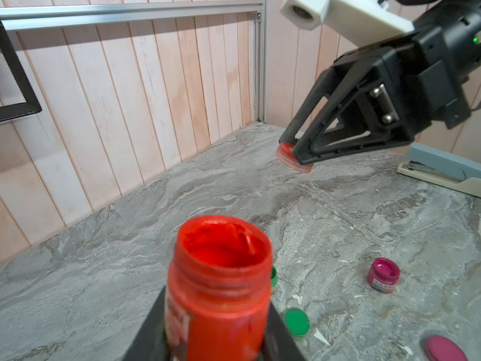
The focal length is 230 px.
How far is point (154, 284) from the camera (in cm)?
36.3
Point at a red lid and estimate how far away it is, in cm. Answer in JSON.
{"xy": [441, 349], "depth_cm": 24.9}
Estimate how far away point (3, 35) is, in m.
0.284
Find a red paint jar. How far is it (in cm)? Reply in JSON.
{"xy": [384, 270], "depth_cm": 31.2}
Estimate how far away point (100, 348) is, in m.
0.297
